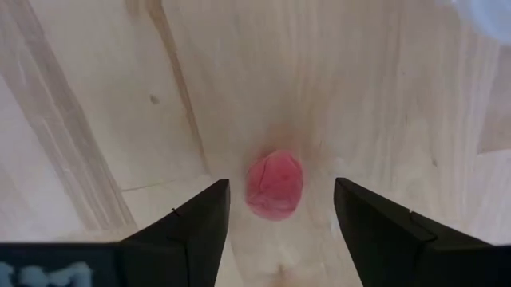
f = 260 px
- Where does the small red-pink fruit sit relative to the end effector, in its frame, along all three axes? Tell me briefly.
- About 3mm to the left, 4mm up and 0mm forward.
